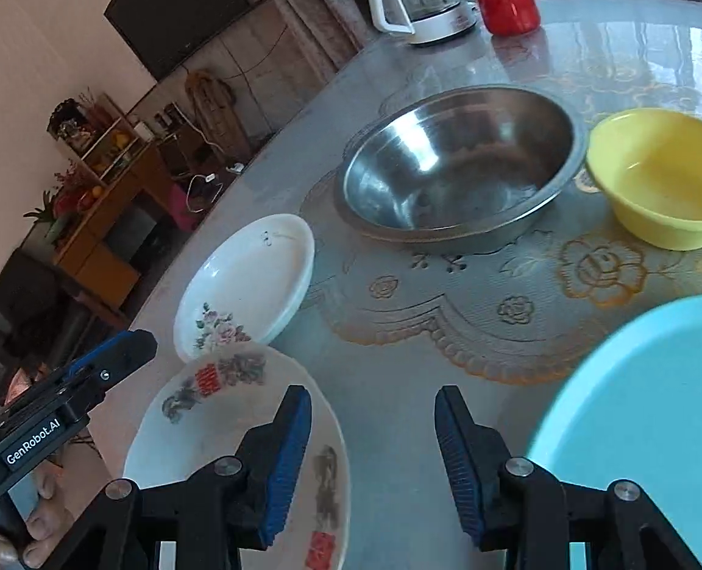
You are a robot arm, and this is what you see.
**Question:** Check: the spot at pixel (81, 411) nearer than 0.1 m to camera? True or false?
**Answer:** False.

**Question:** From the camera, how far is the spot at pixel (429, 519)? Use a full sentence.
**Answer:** The spot at pixel (429, 519) appears at a camera distance of 0.152 m.

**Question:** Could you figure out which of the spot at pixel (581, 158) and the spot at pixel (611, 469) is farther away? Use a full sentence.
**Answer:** Seen from the camera, of the spot at pixel (581, 158) and the spot at pixel (611, 469) the further one is the spot at pixel (581, 158).

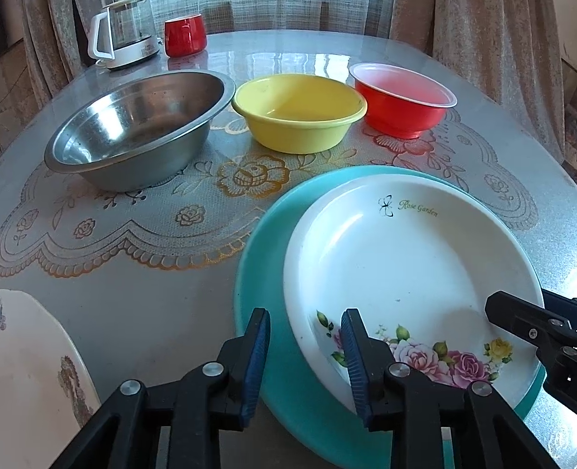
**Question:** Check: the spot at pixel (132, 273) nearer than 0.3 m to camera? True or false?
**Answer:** True.

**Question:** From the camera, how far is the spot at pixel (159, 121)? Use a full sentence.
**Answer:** The spot at pixel (159, 121) appears at a camera distance of 0.246 m.

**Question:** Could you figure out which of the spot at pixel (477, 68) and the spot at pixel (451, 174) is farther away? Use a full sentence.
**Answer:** Seen from the camera, of the spot at pixel (477, 68) and the spot at pixel (451, 174) the further one is the spot at pixel (477, 68).

